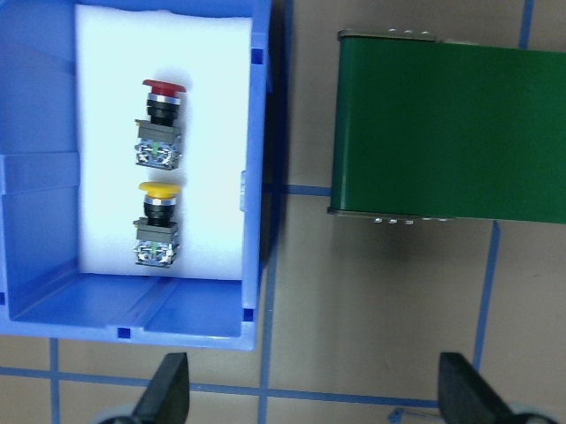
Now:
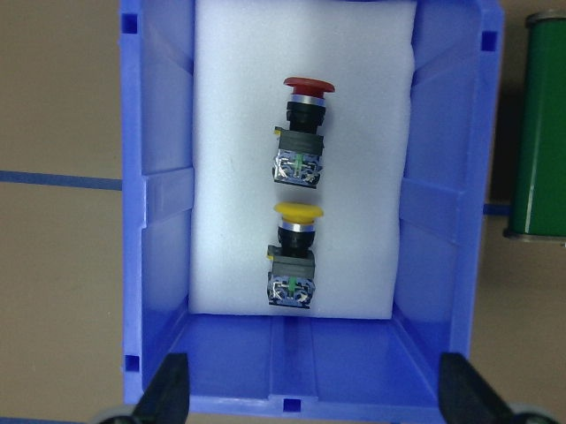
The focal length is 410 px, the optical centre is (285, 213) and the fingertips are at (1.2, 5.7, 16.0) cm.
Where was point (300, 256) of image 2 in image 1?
[162, 225]
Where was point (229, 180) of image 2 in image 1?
[108, 163]
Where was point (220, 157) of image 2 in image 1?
[99, 144]
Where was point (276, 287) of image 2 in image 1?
[141, 250]
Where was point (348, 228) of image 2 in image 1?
[209, 203]
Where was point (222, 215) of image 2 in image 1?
[103, 192]
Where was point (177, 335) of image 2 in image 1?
[58, 287]
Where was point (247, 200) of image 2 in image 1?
[124, 179]
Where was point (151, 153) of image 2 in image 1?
[14, 137]
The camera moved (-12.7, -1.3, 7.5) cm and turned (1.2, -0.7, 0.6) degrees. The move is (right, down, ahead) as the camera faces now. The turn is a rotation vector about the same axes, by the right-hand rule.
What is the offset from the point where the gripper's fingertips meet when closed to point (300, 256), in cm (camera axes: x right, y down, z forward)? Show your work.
Match in image 1: (162, 225)
Lens distortion: small
With the camera's turn undone = (162, 225) rotated by (-1.2, 0.7, -0.6) degrees = (168, 235)
Disparity in x = 168 - 300 = -132 px
Pixels from centre = 168 - 285 = -117 px
Depth = (focal length × move right - pixels from centre × move ahead) / disparity = (410 × (-12.7) - (-117) × 7.5) / (-132) = (-5207 - (-877.5)) / (-132) = -4329.5 / (-132) = 32.8 cm
Right of the camera = (x - centre x) × depth / focal length = (300 - 285) × 32.8 / 410 = 1.2 cm
Down from the camera = (y - centre y) × depth / focal length = (256 - 213) × 32.8 / 410 = 3.4 cm
From the fingertips = (right, down, depth) - fingertips = (1.2, 3.4, 32.8) - (1.2, 5.7, 16.0) = (0.0, -2.3, 16.8) cm
Between the fingers? no
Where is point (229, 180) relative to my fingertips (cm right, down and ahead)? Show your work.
Match in image 1: (108, 163)
Lens distortion: small
With the camera's turn undone = (108, 163) rotated by (-1.2, 0.7, -0.6) degrees = (114, 174)
Disparity in x = 114 - 229 = -115 px
Pixels from centre = 114 - 285 = -171 px
Depth = (focal length × move right - pixels from centre × move ahead) / disparity = (410 × (-12.7) - (-171) × 7.5) / (-115) = (-5207 - (-1282.5)) / (-115) = -3924.5 / (-115) = 34.1 cm
Right of the camera = (x - centre x) × depth / focal length = (229 - 285) × 34.1 / 410 = -4.7 cm
Down from the camera = (y - centre y) × depth / focal length = (180 - 213) × 34.1 / 410 = -2.7 cm
From the fingertips = (right, down, depth) - fingertips = (-4.7, -2.7, 34.1) - (1.2, 5.7, 16.0) = (-5.9, -8.4, 18.1) cm
Between the fingers? no
